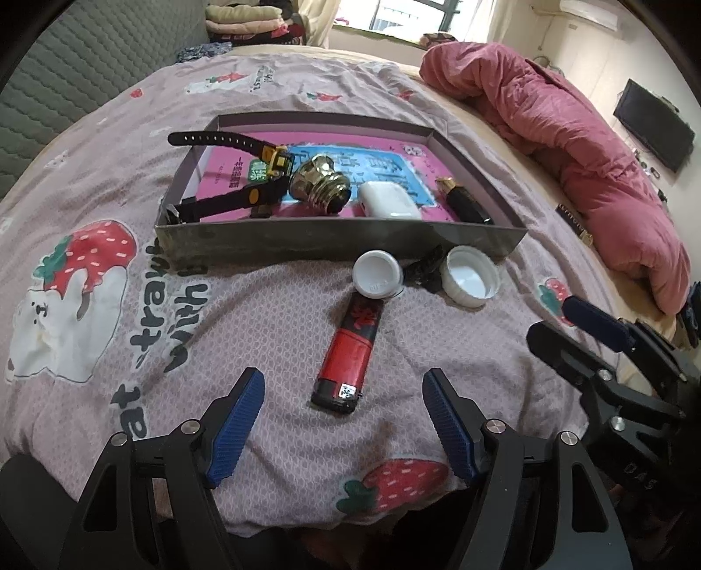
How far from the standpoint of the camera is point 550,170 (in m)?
0.542

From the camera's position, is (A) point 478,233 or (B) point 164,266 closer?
(B) point 164,266

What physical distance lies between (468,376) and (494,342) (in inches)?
1.58

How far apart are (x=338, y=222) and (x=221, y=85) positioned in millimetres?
550

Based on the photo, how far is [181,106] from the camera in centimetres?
31.9

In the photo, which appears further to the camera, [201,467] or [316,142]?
[316,142]

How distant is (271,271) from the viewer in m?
0.167

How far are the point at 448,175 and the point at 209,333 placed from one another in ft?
1.013

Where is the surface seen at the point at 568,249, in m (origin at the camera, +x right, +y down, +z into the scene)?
(0.328, -0.075, 0.295)

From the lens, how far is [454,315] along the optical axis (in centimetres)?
18.7

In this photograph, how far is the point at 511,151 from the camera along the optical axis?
541mm

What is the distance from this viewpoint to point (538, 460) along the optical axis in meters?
0.058

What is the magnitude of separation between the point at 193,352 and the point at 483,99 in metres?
1.059

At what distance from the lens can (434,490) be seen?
13.9cm

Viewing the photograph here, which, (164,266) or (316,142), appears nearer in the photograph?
(164,266)

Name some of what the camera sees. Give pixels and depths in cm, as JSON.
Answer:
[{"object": "small white bottle", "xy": [377, 276], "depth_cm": 15.0}, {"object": "black watch", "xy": [228, 140], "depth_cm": 19.7}, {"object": "white lid", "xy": [469, 276], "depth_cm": 20.6}, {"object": "shallow grey box", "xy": [342, 239], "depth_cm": 17.6}, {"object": "brass knob", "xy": [320, 184], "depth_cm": 17.7}, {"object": "white earbud case", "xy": [388, 200], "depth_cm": 19.7}]

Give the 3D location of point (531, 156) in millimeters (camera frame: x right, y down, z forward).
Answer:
(548, -429, 579)

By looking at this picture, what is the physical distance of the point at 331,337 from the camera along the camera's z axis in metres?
0.160
